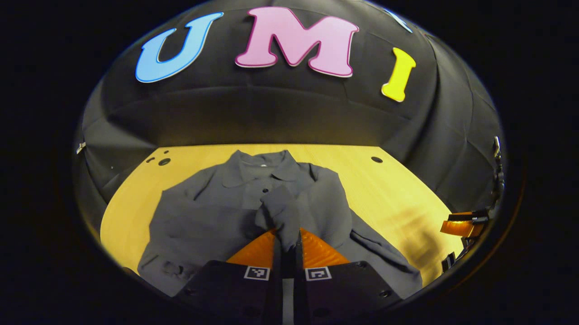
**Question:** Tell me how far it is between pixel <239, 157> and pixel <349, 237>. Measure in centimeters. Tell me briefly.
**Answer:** Straight-line distance, pixel <239, 157> to pixel <349, 237>: 36.8 centimeters.

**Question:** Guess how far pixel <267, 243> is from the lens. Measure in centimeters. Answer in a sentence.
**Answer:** In this image, the depth of pixel <267, 243> is roughly 10.4 centimeters.

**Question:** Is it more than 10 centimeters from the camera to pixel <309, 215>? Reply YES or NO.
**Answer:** YES

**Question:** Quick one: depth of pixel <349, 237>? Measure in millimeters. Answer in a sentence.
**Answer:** Pixel <349, 237> sits 225 millimeters from the camera.

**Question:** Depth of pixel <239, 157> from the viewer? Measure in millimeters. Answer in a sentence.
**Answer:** In camera coordinates, pixel <239, 157> has a depth of 412 millimeters.

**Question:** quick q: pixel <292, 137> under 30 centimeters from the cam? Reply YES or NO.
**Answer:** NO

